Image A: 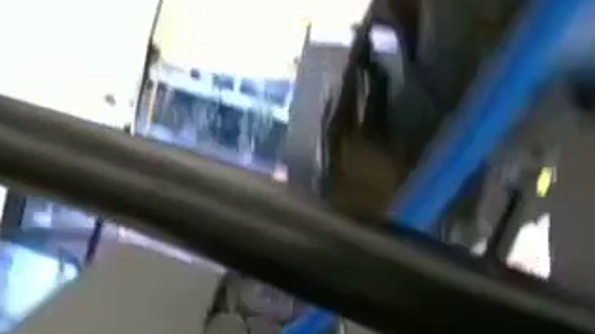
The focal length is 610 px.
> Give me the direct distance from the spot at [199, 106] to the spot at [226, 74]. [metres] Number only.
0.21
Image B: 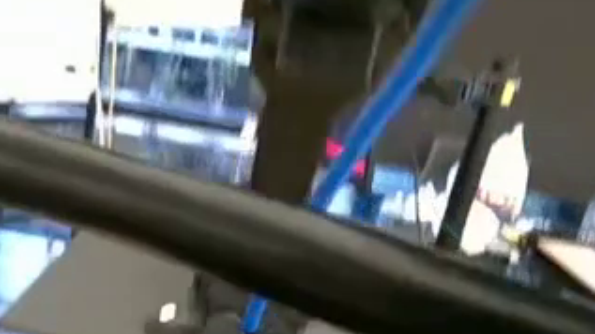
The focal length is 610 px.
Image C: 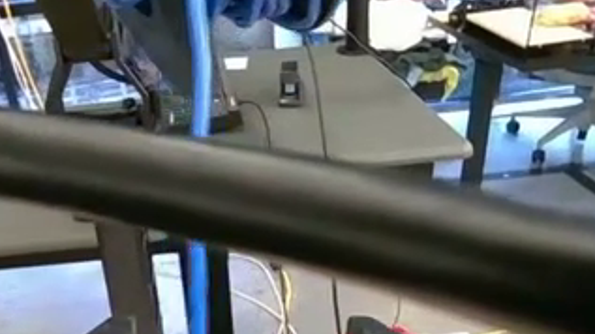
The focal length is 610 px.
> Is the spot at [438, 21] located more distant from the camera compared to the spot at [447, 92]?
Nope
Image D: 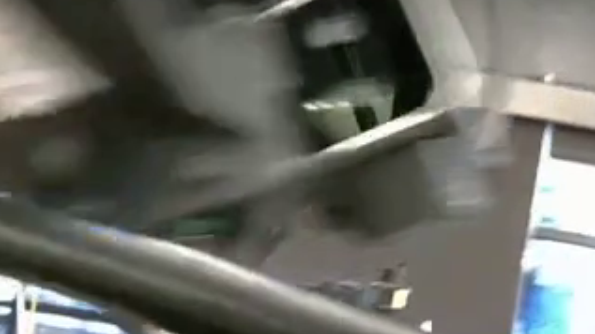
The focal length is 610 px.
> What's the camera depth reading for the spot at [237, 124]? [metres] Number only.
0.11
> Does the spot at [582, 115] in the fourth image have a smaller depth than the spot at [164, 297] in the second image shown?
Nope
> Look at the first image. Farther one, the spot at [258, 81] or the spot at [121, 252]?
spot at [258, 81]
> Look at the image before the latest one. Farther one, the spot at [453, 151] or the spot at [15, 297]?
spot at [15, 297]
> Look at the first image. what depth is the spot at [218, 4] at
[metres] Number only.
3.10
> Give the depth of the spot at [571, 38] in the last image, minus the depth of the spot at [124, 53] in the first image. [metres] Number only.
0.62
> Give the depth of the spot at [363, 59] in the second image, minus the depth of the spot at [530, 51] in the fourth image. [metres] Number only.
-3.21
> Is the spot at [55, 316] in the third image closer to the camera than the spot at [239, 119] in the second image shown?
Yep
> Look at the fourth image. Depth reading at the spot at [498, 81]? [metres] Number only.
3.42
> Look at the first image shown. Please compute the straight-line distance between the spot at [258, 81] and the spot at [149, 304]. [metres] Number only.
2.21
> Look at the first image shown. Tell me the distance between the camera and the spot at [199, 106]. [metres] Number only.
3.15
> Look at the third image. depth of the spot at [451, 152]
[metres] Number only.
0.87
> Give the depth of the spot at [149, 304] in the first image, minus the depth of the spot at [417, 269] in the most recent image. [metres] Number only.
-2.28
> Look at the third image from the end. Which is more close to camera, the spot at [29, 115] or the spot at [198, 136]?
spot at [29, 115]
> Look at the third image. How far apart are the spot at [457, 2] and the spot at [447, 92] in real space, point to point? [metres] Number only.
0.48
